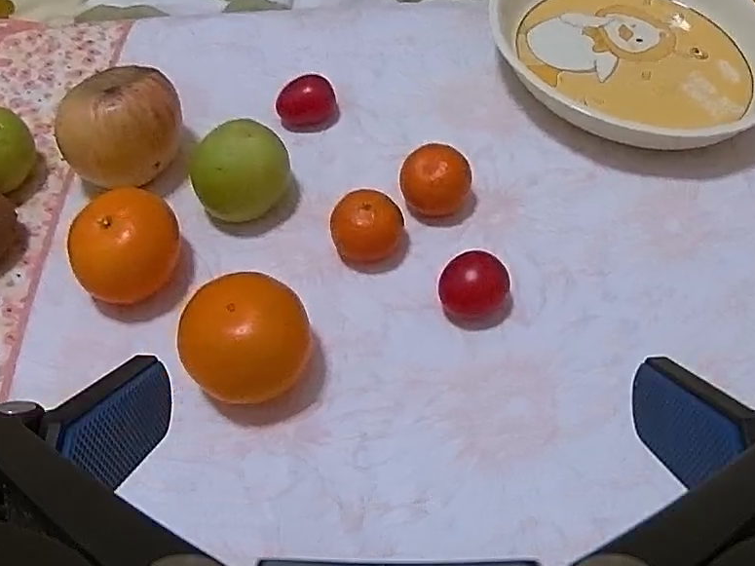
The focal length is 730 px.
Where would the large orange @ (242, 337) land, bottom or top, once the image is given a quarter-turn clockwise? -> top
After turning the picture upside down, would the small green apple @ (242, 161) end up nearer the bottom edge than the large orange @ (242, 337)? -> yes
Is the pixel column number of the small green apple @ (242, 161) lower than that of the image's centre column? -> yes
